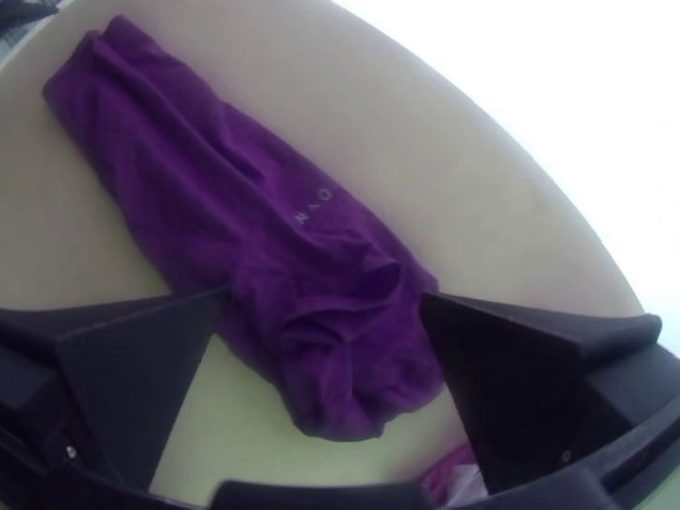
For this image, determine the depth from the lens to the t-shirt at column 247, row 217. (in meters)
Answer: It's roughly 0.250 m from the lens.
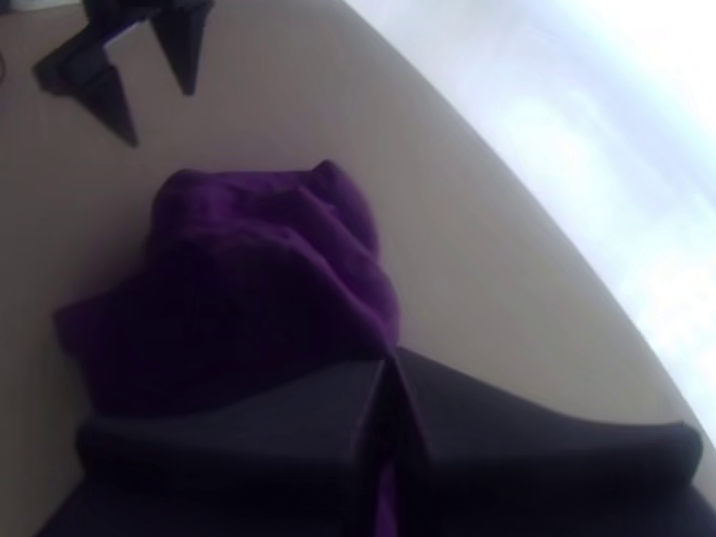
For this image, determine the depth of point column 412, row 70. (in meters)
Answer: It's roughly 0.649 m from the lens.
